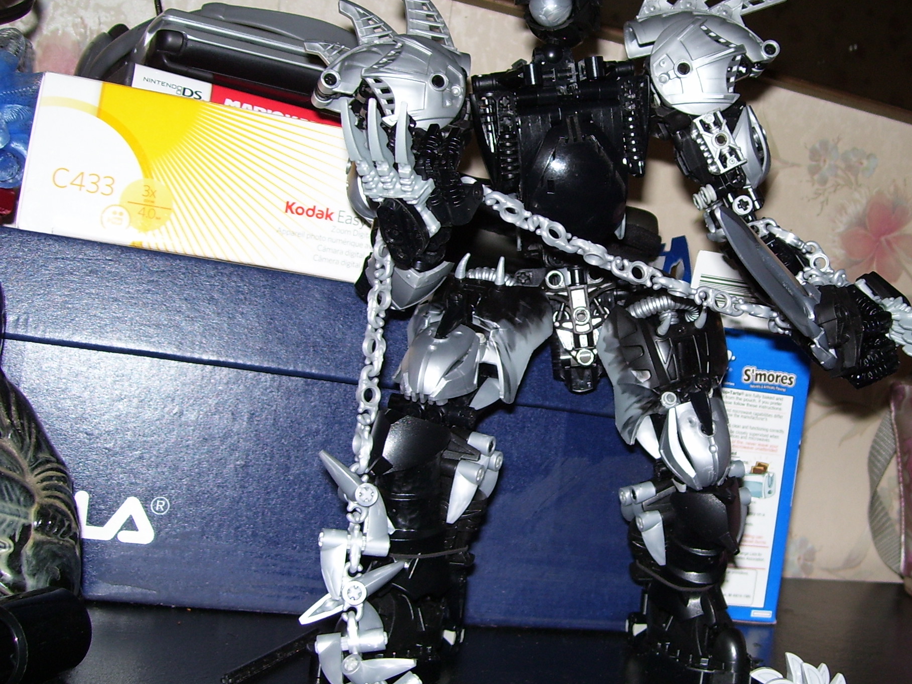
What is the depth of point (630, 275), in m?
0.40
